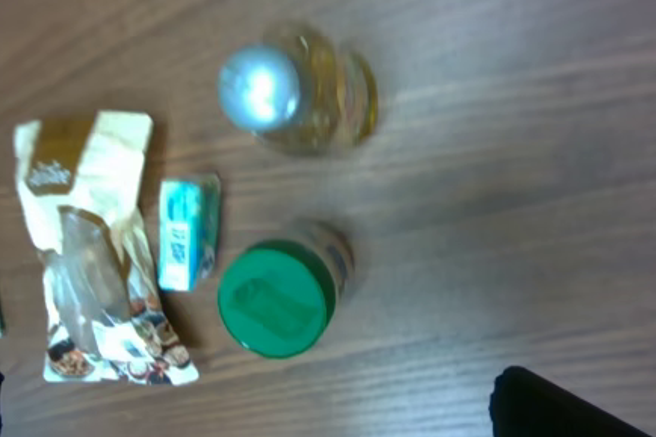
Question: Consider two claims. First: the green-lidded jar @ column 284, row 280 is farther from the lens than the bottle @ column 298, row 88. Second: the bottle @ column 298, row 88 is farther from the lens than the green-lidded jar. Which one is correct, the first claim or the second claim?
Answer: the first claim

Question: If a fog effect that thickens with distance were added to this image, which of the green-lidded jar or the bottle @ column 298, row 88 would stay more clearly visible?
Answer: the bottle

